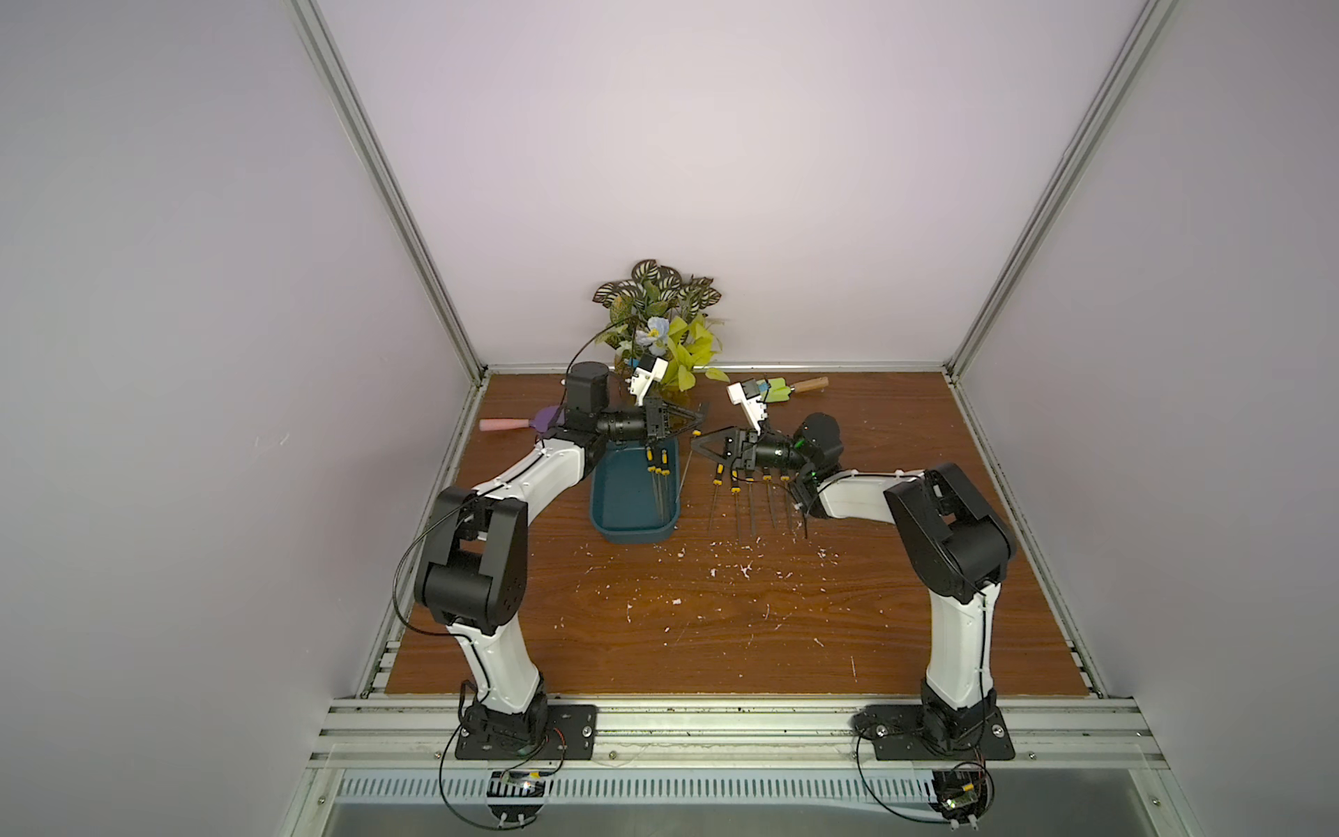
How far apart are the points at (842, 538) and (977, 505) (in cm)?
41.8
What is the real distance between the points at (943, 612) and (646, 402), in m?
0.479
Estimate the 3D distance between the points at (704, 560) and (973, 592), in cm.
47.0
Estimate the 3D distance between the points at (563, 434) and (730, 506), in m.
0.411
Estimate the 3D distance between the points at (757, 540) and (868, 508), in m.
0.327
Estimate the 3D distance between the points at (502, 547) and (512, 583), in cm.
4.6
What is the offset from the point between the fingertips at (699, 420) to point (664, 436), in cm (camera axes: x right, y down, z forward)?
-5.7, 2.4, -4.5
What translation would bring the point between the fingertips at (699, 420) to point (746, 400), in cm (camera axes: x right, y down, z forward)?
7.4, -3.3, -3.4
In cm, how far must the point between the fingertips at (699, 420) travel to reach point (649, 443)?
9.3
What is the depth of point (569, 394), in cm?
73.8
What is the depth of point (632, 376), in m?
0.829
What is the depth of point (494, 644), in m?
0.545
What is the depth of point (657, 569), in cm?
92.1
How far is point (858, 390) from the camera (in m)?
1.203
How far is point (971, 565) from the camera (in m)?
0.532
